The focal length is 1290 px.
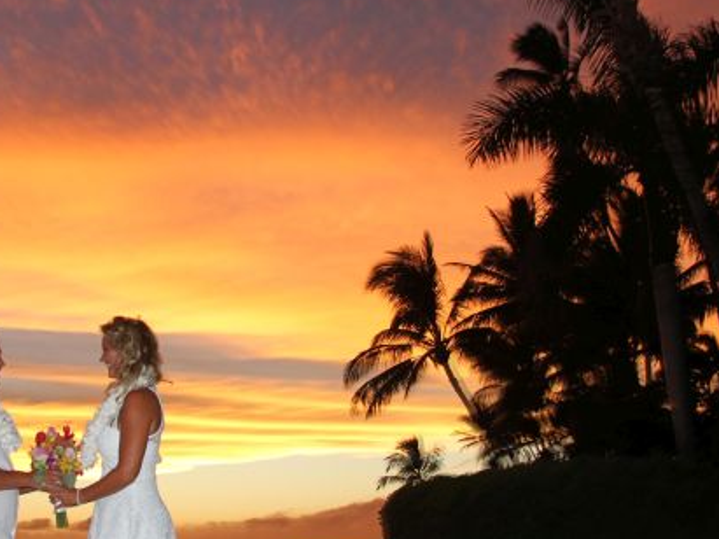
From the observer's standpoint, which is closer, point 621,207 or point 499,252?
point 621,207

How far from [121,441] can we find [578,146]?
17.7 meters

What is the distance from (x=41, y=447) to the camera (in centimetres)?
571

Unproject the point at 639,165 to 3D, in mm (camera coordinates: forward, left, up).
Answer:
(22111, -4637, 1727)

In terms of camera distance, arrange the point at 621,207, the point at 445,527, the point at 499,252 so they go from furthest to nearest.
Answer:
the point at 499,252 > the point at 621,207 > the point at 445,527

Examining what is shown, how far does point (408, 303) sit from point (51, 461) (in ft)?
118

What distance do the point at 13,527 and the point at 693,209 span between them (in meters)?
16.5

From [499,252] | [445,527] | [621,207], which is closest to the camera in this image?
[445,527]

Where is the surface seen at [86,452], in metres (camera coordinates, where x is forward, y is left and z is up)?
(5.67, 1.22, -0.82)

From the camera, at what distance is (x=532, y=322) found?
34.6 metres

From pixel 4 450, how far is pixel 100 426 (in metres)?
0.44

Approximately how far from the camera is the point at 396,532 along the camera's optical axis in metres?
22.7

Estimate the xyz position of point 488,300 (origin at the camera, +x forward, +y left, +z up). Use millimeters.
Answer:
(39798, -3906, -948)

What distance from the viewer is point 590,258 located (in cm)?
3429

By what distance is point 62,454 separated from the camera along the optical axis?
18.7 feet

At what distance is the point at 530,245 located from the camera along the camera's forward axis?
3500cm

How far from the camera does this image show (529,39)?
29064mm

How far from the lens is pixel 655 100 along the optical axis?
20860mm

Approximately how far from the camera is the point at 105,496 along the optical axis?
556 cm

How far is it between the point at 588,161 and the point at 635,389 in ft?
38.1

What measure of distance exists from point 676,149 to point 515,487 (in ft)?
19.4

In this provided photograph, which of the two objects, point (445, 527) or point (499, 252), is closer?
point (445, 527)
